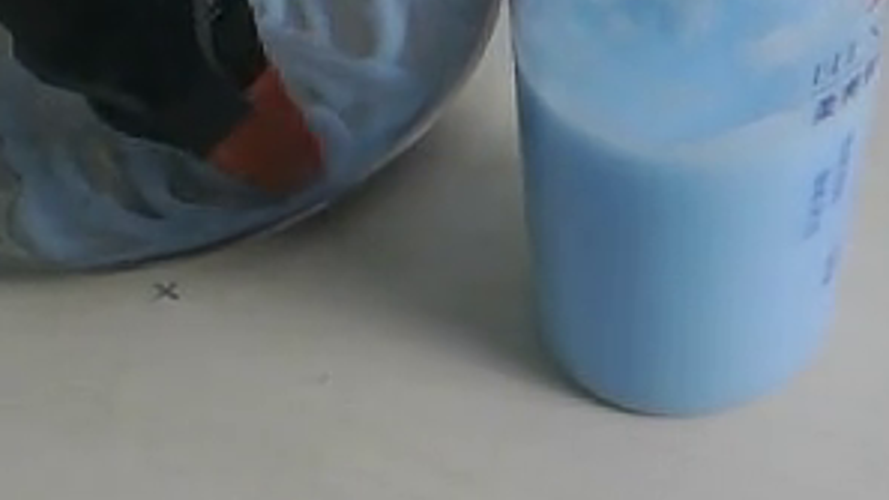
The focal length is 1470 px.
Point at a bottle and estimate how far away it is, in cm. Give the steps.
Position in the image: (692, 91)
Edges: (516, 58), (881, 58)
Apparent size = 881 - 516 = 365 px
Physical size ≈ 8.0 cm
Distance = focal length * physical size / apparent size = 1470 * 8.0 / 365 = 32.2 cm
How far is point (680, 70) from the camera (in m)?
0.310
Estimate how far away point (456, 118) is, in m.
0.494
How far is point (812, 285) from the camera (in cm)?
38.7
